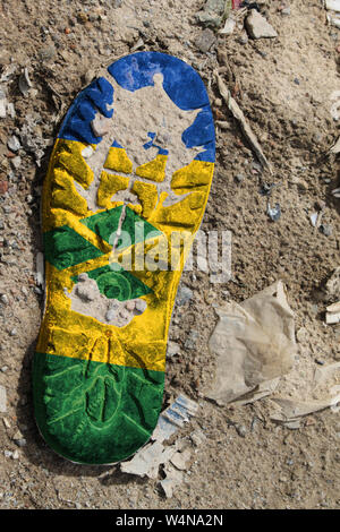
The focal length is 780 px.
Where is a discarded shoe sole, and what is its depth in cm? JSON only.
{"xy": [108, 229], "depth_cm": 53.1}
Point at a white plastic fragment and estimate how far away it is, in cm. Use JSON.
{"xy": [252, 345], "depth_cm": 55.9}
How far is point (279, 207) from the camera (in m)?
0.564
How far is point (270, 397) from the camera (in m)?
0.561
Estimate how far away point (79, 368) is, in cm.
52.7
